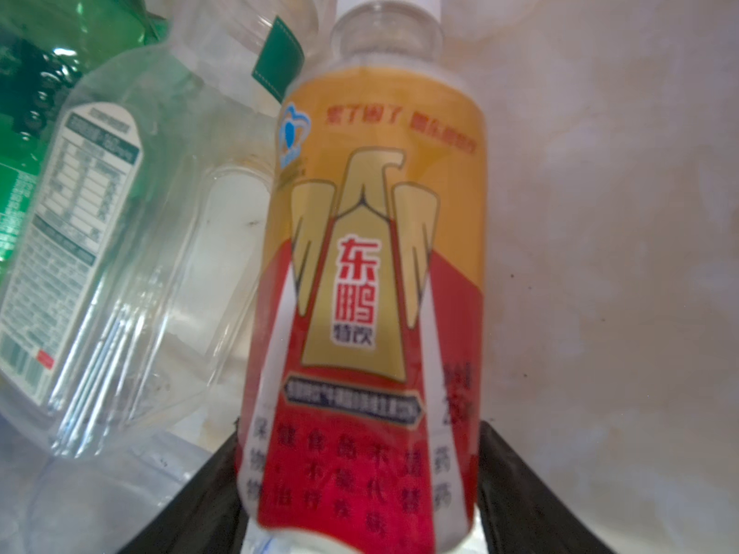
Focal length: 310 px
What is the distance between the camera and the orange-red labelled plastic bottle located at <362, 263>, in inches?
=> 2.4 inches
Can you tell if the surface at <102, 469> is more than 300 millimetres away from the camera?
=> No
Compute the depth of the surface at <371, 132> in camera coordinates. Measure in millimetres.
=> 63 millimetres
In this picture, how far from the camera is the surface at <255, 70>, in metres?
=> 0.091 metres
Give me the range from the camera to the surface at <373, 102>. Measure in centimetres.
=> 6.4 centimetres
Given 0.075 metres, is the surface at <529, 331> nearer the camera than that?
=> No
